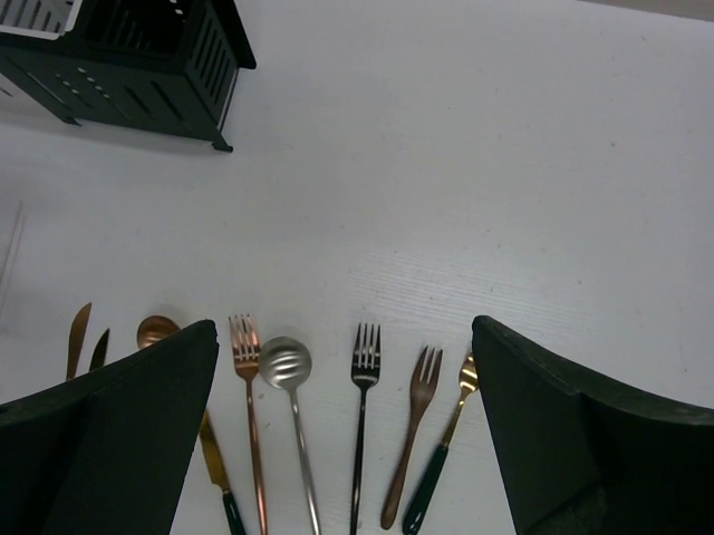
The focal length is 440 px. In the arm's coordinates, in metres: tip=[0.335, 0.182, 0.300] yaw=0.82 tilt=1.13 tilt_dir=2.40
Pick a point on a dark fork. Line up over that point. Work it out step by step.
Dark fork: at (368, 344)
Spot straight below the gripper: (359, 365)
Offset right in the picture ≈ 0.009 m
Offset up in the picture ≈ 0.019 m
Picture right, in the arm's axes = (cos(yaw), sin(yaw)) = (cos(0.82), sin(0.82)) = (0.682, 0.731)
Picture up, in the arm's axes = (-sin(yaw), cos(yaw)) = (-0.731, 0.682)
Move = offset right × picture right + offset up × picture up = 0.009 × (0.682, 0.731) + 0.019 × (-0.731, 0.682) = (-0.008, 0.020) m
New position = tip + move = (0.335, 0.182) + (-0.008, 0.020) = (0.327, 0.202) m
Length of the move = √((-0.008)² + 0.020²) = 0.022 m
Lined up before moving (within 0.02 m)? 0.022 ≥ 0.02, so no
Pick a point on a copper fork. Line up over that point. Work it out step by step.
Copper fork: at (425, 378)
Spot straight below the gripper: (359, 365)
Offset right in the picture ≈ 0.061 m
Offset up in the picture ≈ -0.011 m
Picture right, in the arm's axes = (cos(yaw), sin(yaw)) = (cos(0.82), sin(0.82)) = (0.682, 0.731)
Picture up, in the arm's axes = (-sin(yaw), cos(yaw)) = (-0.731, 0.682)
Move = offset right × picture right + offset up × picture up = 0.061 × (0.682, 0.731) + (-0.011) × (-0.731, 0.682) = (0.050, 0.037) m
New position = tip + move = (0.335, 0.182) + (0.050, 0.037) = (0.385, 0.219) m
Length of the move = √(0.050² + 0.037²) = 0.062 m
Lined up before moving (within 0.02 m)? 0.062 ≥ 0.02, so no
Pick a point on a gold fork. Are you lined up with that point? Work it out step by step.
Gold fork: at (243, 337)
Spot straight below the gripper: (359, 365)
Offset right in the picture ≈ -0.109 m
Offset up in the picture ≈ 0.027 m
Picture right, in the arm's axes = (cos(yaw), sin(yaw)) = (cos(0.82), sin(0.82)) = (0.682, 0.731)
Picture up, in the arm's axes = (-sin(yaw), cos(yaw)) = (-0.731, 0.682)
Move = offset right × picture right + offset up × picture up = -0.109 × (0.682, 0.731) + 0.027 × (-0.731, 0.682) = (-0.094, -0.061) m
New position = tip + move = (0.335, 0.182) + (-0.094, -0.061) = (0.241, 0.121) m
Length of the move = √((-0.094)² + (-0.061)²) = 0.112 m
Lined up (within 0.02 m)? 0.112 ≥ 0.02, so no
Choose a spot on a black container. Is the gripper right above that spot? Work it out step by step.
Black container: at (152, 66)
Spot straight below the gripper: (359, 365)
Offset right in the picture ≈ -0.154 m
Offset up in the picture ≈ 0.219 m
Picture right, in the arm's axes = (cos(yaw), sin(yaw)) = (cos(0.82), sin(0.82)) = (0.682, 0.731)
Picture up, in the arm's axes = (-sin(yaw), cos(yaw)) = (-0.731, 0.682)
Move = offset right × picture right + offset up × picture up = -0.154 × (0.682, 0.731) + 0.219 × (-0.731, 0.682) = (-0.265, 0.037) m
New position = tip + move = (0.335, 0.182) + (-0.265, 0.037) = (0.070, 0.219) m
Length of the move = √((-0.265)² + 0.037²) = 0.268 m
Lined up (within 0.02 m)? 0.268 ≥ 0.02, so no
